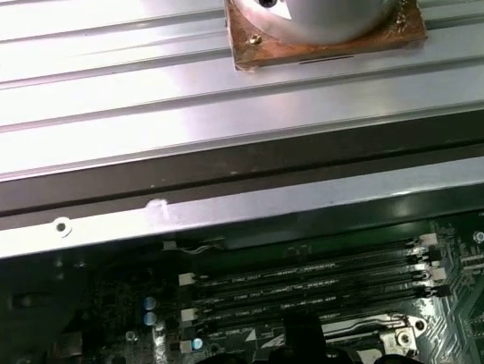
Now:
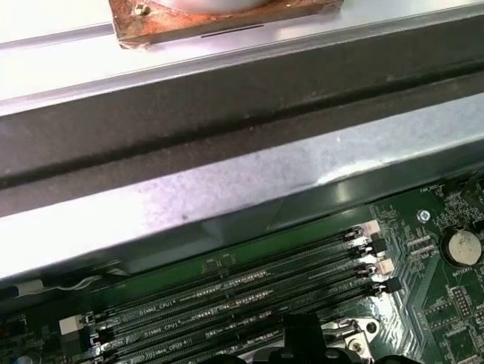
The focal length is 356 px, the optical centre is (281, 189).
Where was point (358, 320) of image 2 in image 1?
[409, 317]
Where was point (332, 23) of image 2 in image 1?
[414, 57]
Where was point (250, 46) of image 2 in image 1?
[340, 74]
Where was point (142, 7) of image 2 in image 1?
[256, 37]
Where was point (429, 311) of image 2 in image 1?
[475, 321]
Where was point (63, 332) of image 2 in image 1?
[181, 283]
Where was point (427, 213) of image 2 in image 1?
[483, 234]
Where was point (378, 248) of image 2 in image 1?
[433, 257]
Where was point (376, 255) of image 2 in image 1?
[431, 263]
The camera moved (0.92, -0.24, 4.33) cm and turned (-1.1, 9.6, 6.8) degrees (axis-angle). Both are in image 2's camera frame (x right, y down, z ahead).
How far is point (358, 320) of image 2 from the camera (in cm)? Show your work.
Same point in image 1: (409, 317)
Lens distortion: small
Corrected for the turn = (409, 317) rotated by (1.1, -9.6, -6.8) degrees = (357, 292)
Shift in y = 292 − 320 = -28 px
Pixels from centre = 292 − 189 = 103 px
Depth = (focal length × move down − pixels from centre × move ahead) ÷ shift = (356 × (-0.24) − 103 × 4.33) ÷ (-28) = (-85.44 − 445.99) ÷ (-28) = -531.43 ÷ (-28) = 19.0 cm
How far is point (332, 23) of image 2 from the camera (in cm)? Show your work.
Same point in image 1: (414, 57)
Lens distortion: small
Corrected for the turn = (414, 57) rotated by (1.1, -9.6, -6.8) degrees = (334, 44)
Shift in y = 44 − 23 = 21 px
Pixels from centre = 44 − 189 = -145 px
Depth = (focal length × move down − pixels from centre × move ahead) ÷ shift = (356 × (-0.24) − (-145) × 4.33) ÷ 21 = (-85.44 − (-627.85)) ÷ 21 = 542.41 ÷ 21 = 25.8 cm
